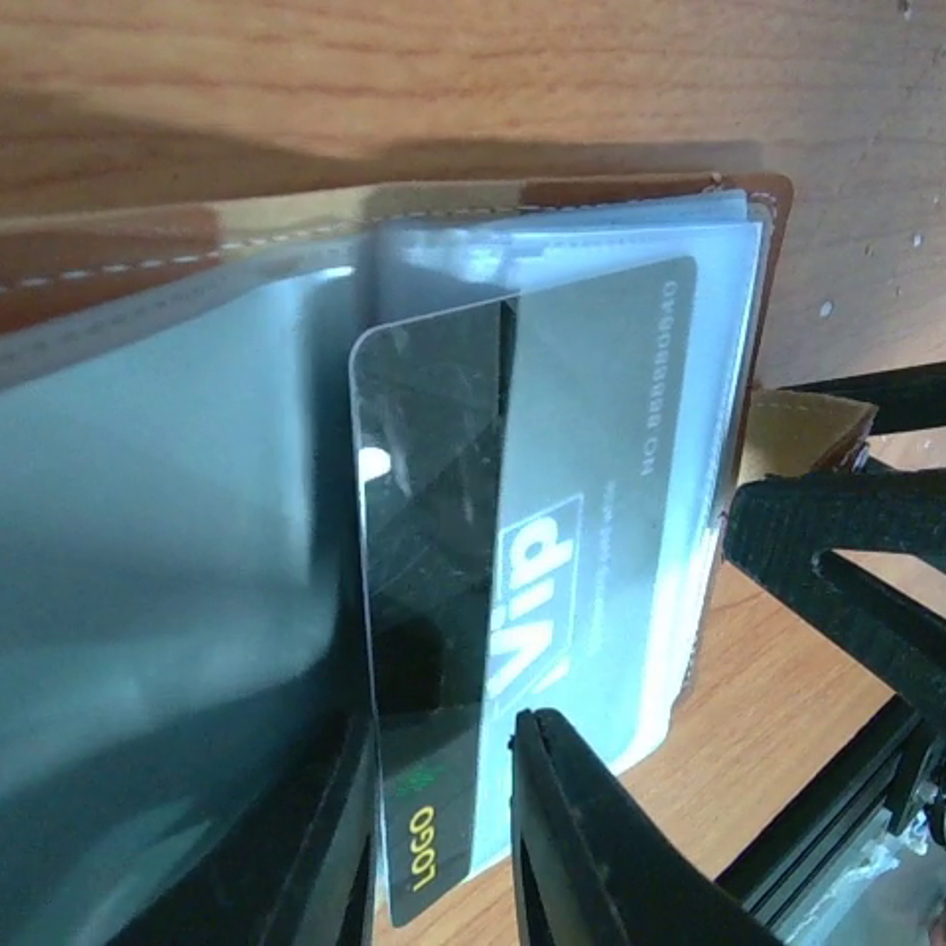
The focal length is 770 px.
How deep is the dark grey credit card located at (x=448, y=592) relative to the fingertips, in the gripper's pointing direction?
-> 0.6 centimetres.
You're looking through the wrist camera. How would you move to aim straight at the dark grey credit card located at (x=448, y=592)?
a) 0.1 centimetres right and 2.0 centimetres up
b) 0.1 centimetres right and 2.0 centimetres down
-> a
